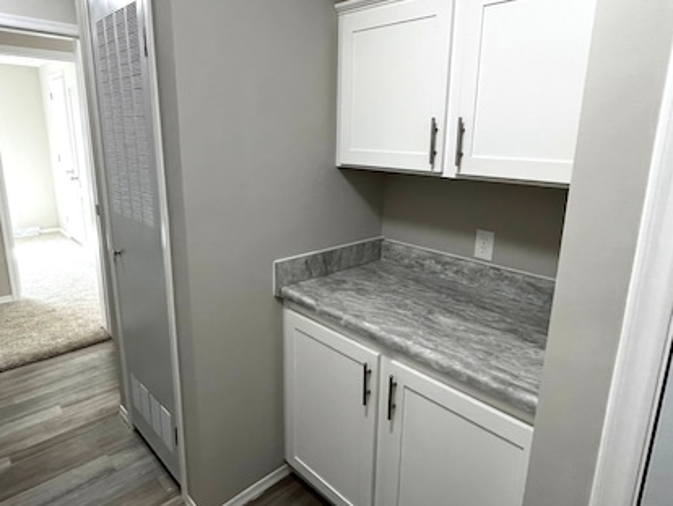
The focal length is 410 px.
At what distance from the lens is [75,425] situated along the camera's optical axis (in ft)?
7.59

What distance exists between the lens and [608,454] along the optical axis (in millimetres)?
771

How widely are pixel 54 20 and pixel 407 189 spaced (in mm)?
2588

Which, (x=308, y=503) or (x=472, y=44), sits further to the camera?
(x=308, y=503)

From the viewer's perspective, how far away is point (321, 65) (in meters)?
1.62

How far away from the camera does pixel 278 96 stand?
1519mm

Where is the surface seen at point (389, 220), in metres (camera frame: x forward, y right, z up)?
(2.04, 0.26, 0.17)

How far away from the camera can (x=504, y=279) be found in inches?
64.2

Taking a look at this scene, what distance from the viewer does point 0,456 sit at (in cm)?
211

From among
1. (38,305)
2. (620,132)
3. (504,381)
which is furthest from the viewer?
(38,305)

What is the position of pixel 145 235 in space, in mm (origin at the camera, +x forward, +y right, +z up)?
(1694, -776, 80)

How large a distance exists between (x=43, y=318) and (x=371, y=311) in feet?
10.4

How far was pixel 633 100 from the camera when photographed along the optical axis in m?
0.65

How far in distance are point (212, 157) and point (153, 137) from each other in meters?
0.24

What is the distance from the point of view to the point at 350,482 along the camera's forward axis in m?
1.63

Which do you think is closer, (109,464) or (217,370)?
(217,370)

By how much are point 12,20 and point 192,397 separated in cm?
260

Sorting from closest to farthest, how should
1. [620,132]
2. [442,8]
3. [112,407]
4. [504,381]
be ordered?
[620,132], [504,381], [442,8], [112,407]

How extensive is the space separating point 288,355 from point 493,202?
106cm

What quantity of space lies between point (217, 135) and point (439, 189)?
96 centimetres

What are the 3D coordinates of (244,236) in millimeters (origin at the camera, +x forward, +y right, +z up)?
(1552, -343, 67)

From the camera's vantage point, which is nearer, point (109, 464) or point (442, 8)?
point (442, 8)

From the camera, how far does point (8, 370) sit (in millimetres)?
2786
